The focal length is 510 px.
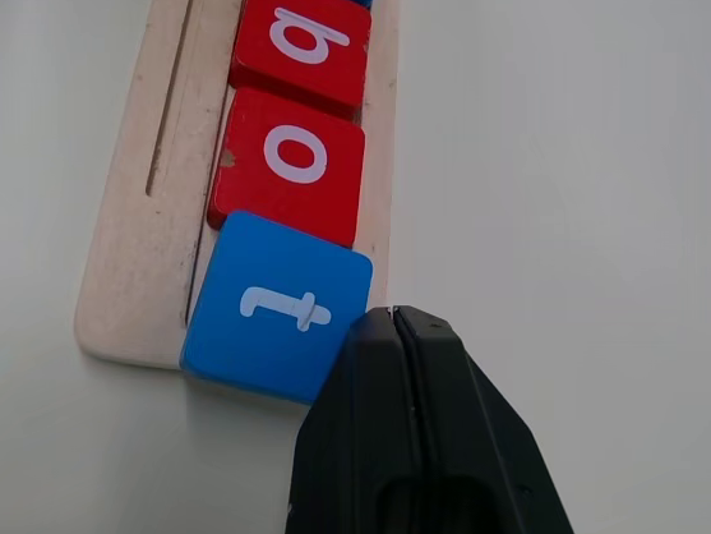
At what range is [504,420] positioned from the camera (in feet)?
0.226

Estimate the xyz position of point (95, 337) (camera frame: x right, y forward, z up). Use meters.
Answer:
(-0.053, 0.101, -0.015)

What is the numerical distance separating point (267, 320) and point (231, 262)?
0.014 metres

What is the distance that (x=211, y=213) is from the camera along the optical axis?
11.2 centimetres

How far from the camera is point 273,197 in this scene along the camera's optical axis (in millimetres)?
116

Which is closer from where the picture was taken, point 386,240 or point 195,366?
point 195,366

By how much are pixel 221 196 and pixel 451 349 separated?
6.2 centimetres

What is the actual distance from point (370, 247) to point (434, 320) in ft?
0.184

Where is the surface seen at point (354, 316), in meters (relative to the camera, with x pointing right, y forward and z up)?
(0.000, 0.107, -0.010)

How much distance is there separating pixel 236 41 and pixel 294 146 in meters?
0.033

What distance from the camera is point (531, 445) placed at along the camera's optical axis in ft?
0.224

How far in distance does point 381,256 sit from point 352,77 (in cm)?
5.0

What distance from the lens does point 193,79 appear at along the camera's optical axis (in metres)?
0.129

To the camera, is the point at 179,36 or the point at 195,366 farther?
the point at 179,36

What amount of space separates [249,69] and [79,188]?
51 millimetres

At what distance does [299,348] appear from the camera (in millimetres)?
99

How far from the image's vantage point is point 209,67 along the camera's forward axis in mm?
131

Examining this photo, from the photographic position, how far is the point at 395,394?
67 mm

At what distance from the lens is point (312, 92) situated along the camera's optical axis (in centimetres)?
13.2

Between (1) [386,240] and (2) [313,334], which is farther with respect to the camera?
(1) [386,240]

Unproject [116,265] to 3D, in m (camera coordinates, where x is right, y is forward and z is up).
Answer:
(-0.051, 0.107, 0.000)
